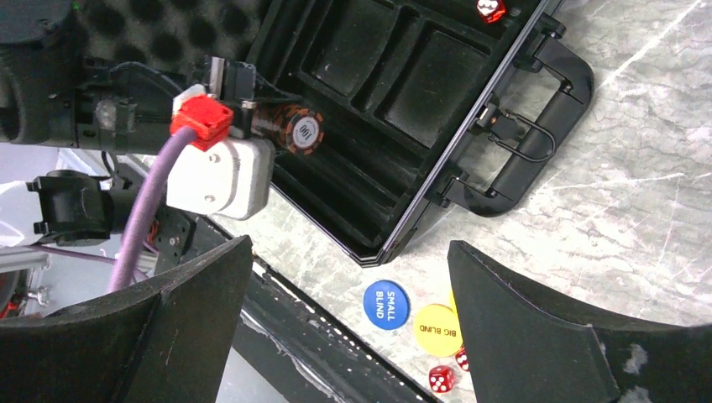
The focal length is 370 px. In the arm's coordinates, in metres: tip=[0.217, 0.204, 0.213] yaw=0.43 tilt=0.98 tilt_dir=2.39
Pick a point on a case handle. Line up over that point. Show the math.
Case handle: pixel (490, 203)
Spot straight below the gripper: (468, 221)
Error right in the image ≈ 0.023 m
Error up in the image ≈ 0.017 m
Image right, in the arm's axes = (cos(yaw), sin(yaw)) = (cos(0.43), sin(0.43)) = (0.909, 0.417)
Image up, in the arm's axes = (-sin(yaw), cos(yaw)) = (-0.417, 0.909)
Move = error right × image right + error up × image up = 0.023 × (0.909, 0.417) + 0.017 × (-0.417, 0.909) = (0.014, 0.025) m
New position = tip + move = (0.217, 0.204) + (0.014, 0.025) = (0.231, 0.229) m
Distance to move = √(0.014² + 0.025²) = 0.029 m
Lined up already (within 0.02 m)? 0.029 ≥ 0.02, so no
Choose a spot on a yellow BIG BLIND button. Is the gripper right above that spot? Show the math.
Yellow BIG BLIND button: pixel (436, 325)
Spot straight below the gripper: (468, 221)
Error right in the image ≈ -0.029 m
Error up in the image ≈ -0.097 m
Image right, in the arm's axes = (cos(yaw), sin(yaw)) = (cos(0.43), sin(0.43)) = (0.909, 0.417)
Image up, in the arm's axes = (-sin(yaw), cos(yaw)) = (-0.417, 0.909)
Move = error right × image right + error up × image up = -0.029 × (0.909, 0.417) + (-0.097) × (-0.417, 0.909) = (0.014, -0.100) m
New position = tip + move = (0.217, 0.204) + (0.014, -0.100) = (0.231, 0.104) m
Distance to move = √(0.014² + (-0.100)²) = 0.101 m
Lined up (within 0.02 m)? 0.101 ≥ 0.02, so no
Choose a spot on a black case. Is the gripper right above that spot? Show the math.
Black case: pixel (399, 66)
Spot straight below the gripper: (468, 221)
Error right in the image ≈ -0.057 m
Error up in the image ≈ 0.142 m
Image right, in the arm's axes = (cos(yaw), sin(yaw)) = (cos(0.43), sin(0.43)) = (0.909, 0.417)
Image up, in the arm's axes = (-sin(yaw), cos(yaw)) = (-0.417, 0.909)
Move = error right × image right + error up × image up = -0.057 × (0.909, 0.417) + 0.142 × (-0.417, 0.909) = (-0.111, 0.105) m
New position = tip + move = (0.217, 0.204) + (-0.111, 0.105) = (0.106, 0.309) m
Distance to move = √((-0.111)² + 0.105²) = 0.153 m
Lined up (within 0.02 m)? 0.153 ≥ 0.02, so no
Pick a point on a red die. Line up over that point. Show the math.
Red die: pixel (441, 373)
Spot straight below the gripper: (468, 221)
Error right in the image ≈ -0.020 m
Error up in the image ≈ -0.136 m
Image right, in the arm's axes = (cos(yaw), sin(yaw)) = (cos(0.43), sin(0.43)) = (0.909, 0.417)
Image up, in the arm's axes = (-sin(yaw), cos(yaw)) = (-0.417, 0.909)
Move = error right × image right + error up × image up = -0.020 × (0.909, 0.417) + (-0.136) × (-0.417, 0.909) = (0.039, -0.132) m
New position = tip + move = (0.217, 0.204) + (0.039, -0.132) = (0.256, 0.072) m
Distance to move = √(0.039² + (-0.132)²) = 0.138 m
Lined up already (within 0.02 m)? 0.138 ≥ 0.02, so no
